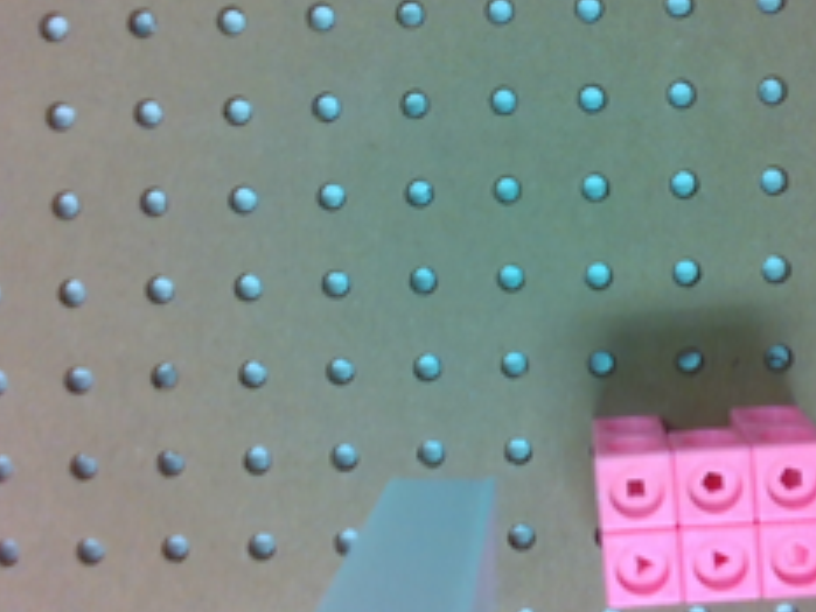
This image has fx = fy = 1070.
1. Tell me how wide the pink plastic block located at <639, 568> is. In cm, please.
About 1.9 cm
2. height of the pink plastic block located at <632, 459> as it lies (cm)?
About 4.2 cm
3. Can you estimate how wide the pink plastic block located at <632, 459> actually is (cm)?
About 1.9 cm
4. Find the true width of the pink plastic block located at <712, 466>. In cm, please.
About 1.8 cm
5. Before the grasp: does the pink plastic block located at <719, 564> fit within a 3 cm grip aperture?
Yes
